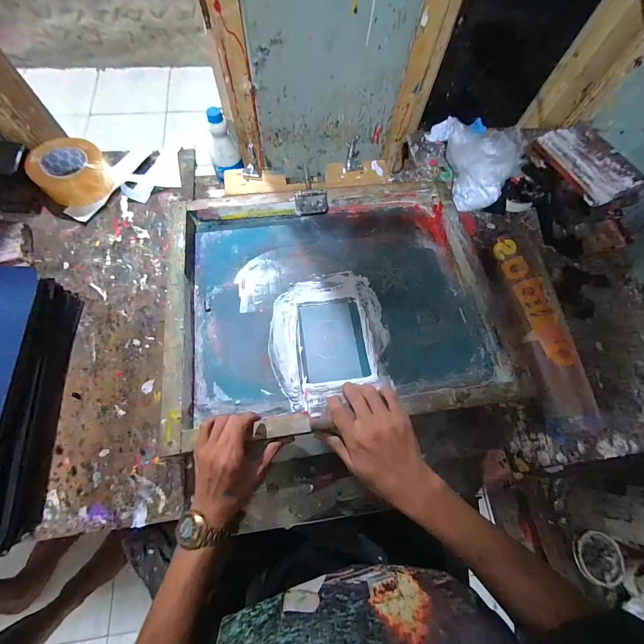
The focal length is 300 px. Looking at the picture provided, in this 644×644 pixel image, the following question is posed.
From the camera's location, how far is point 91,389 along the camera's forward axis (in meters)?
0.47

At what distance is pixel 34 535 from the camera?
1.305 ft

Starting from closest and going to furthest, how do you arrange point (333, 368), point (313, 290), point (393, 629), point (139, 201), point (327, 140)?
point (393, 629) → point (333, 368) → point (313, 290) → point (139, 201) → point (327, 140)

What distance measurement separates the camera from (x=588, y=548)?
24.34 inches

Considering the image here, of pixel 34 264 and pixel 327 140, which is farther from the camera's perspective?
pixel 327 140

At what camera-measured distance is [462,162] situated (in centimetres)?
63.5

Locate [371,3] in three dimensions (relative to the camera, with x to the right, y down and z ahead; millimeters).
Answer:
(79, -510, 473)

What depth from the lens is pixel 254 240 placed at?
573 millimetres

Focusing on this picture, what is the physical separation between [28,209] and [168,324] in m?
0.43

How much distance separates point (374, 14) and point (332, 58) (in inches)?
3.45

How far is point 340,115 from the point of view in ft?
2.07

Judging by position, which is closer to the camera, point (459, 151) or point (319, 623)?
point (319, 623)

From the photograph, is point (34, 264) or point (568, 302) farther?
point (568, 302)

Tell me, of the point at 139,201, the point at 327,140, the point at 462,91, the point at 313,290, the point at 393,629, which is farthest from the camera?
the point at 462,91

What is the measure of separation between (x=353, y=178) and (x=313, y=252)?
0.18 metres

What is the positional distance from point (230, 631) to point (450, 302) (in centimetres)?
53.2

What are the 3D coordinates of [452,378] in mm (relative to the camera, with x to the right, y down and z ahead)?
(215, 93, 485)

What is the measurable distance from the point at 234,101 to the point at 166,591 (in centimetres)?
77.3

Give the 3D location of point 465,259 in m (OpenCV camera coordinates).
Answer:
(0.264, -0.114, 0.544)

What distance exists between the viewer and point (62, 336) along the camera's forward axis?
472mm

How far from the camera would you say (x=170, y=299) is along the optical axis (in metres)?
0.48

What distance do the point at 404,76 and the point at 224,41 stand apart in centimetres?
33.8

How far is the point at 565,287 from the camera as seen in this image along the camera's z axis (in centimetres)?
58.3
